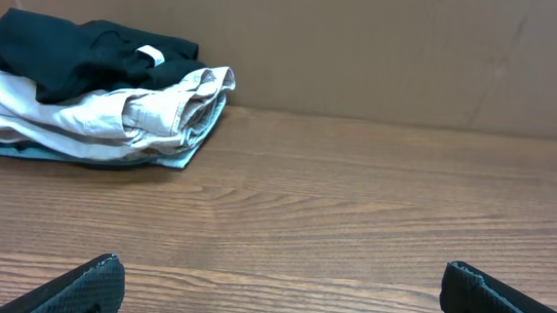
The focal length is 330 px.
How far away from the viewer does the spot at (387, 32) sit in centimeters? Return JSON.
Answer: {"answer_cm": 53.1}
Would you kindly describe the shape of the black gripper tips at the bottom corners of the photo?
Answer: Pointed, roughly triangular
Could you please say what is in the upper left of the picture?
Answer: A pile of folded fabric
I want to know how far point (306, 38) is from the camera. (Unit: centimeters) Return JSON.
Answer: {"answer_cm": 54.6}
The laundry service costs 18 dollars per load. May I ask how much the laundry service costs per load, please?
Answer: 18 dollars
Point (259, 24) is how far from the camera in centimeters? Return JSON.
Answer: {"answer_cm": 53.7}
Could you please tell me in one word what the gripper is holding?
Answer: Nothing
